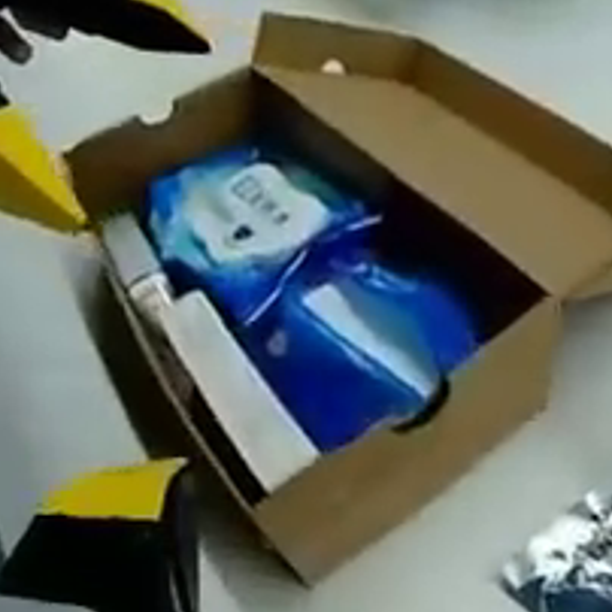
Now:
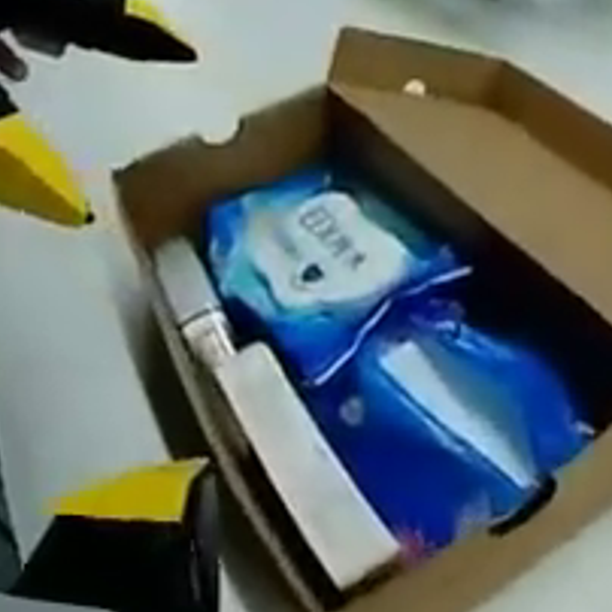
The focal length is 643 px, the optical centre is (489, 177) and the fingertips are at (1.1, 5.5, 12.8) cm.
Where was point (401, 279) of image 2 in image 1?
[320, 230]
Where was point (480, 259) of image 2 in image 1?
[388, 208]
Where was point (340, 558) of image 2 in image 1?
[269, 468]
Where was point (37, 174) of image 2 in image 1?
[18, 169]
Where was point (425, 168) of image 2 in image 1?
[343, 135]
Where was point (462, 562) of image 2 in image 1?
[370, 457]
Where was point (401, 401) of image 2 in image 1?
[320, 331]
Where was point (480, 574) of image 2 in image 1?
[395, 480]
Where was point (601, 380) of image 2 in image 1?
[495, 304]
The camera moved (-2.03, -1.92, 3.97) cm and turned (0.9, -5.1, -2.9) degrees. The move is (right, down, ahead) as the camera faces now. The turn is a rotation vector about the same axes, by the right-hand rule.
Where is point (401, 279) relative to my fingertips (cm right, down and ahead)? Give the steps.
Same point in image 1: (320, 230)
Lens distortion: small
Without the rotation = (320, 230) rotated by (-0.9, 5.1, 2.9) degrees = (377, 232)
Shift in y = 232 - 279 = -47 px
Pixels from centre = 232 - 177 = 55 px
Depth = (focal length * move down - pixels from centre * move ahead) / shift = (643 * (-1.92) - 55 * 3.97) / (-47) = (-1234.56 - 218.35) / (-47) = -1452.91 / (-47) = 30.9 cm
Right of the camera = (x - centre x) * depth / focal length = (401 - 489) * 30.9 / 643 = -4.2 cm
Down from the camera = (y - centre y) * depth / focal length = (279 - 177) * 30.9 / 643 = 4.9 cm
Offset = (right, down, depth) - fingertips = (-4.2, 4.9, 30.9) - (1.1, 5.5, 12.8) = (-5.3, -0.6, 18.1) cm
Between the fingers? no
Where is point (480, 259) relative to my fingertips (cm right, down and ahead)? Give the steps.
Same point in image 1: (388, 208)
Lens distortion: small
Without the rotation = (388, 208) rotated by (-0.9, 5.1, 2.9) degrees = (444, 214)
Shift in y = 214 - 259 = -45 px
Pixels from centre = 214 - 177 = 37 px
Depth = (focal length * move down - pixels from centre * move ahead) / shift = (643 * (-1.92) - 37 * 3.97) / (-45) = (-1234.56 - 146.89) / (-45) = -1381.45 / (-45) = 30.7 cm
Right of the camera = (x - centre x) * depth / focal length = (480 - 489) * 30.7 / 643 = -0.4 cm
Down from the camera = (y - centre y) * depth / focal length = (259 - 177) * 30.7 / 643 = 3.9 cm
Offset = (right, down, depth) - fingertips = (-0.4, 3.9, 30.7) - (1.1, 5.5, 12.8) = (-1.5, -1.6, 17.9) cm
Between the fingers? no
